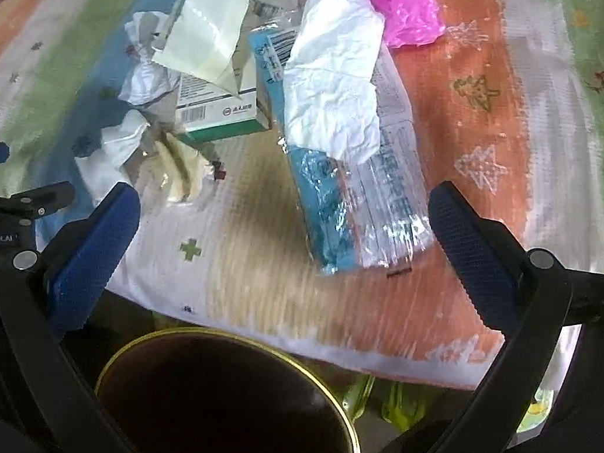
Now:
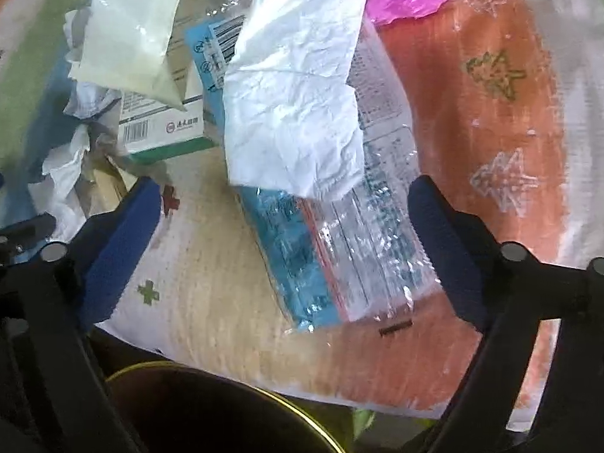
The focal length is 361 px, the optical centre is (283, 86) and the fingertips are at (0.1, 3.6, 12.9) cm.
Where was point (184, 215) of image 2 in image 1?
[229, 184]
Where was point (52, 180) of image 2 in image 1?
[104, 152]
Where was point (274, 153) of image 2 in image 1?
[319, 125]
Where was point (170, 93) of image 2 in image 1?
[231, 84]
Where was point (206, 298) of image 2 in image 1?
[245, 249]
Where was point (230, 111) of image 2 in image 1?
[288, 94]
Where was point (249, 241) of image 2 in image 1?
[286, 199]
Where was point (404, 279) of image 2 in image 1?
[406, 232]
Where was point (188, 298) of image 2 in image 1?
[228, 251]
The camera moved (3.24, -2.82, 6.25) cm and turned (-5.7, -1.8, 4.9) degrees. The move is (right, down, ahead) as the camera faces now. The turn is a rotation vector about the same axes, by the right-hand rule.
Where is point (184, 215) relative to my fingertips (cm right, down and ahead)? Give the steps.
Match in image 1: (229, 184)
Lens distortion: too large to triangulate
Depth ≈ 19.9 cm
Right of the camera ≈ -5.9 cm
Down from the camera ≈ 7.7 cm
Offset = (right, down, depth) − fingertips = (-5.9, 7.7, 19.9) − (0.1, 3.6, 12.9) = (-6.0, 4.1, 7.0) cm
Is that point where the fingertips would close? no
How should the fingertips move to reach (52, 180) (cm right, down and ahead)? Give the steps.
Match in image 1: (104, 152)
Lens distortion: too large to triangulate
Depth ≈ 22.6 cm
Right of the camera ≈ -17.6 cm
Down from the camera ≈ 7.2 cm
Offset = (right, down, depth) − fingertips = (-17.6, 7.2, 22.6) − (0.1, 3.6, 12.9) = (-17.7, 3.6, 9.7) cm
Is that point where the fingertips would close? no
